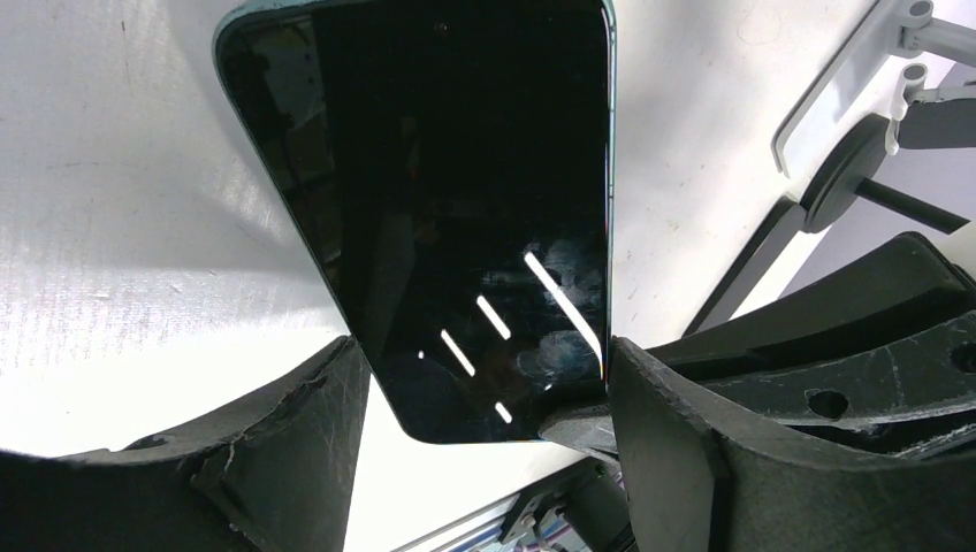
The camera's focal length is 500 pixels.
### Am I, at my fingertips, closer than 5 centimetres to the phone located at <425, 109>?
no

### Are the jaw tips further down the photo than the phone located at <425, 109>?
yes

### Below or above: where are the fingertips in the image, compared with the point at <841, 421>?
above

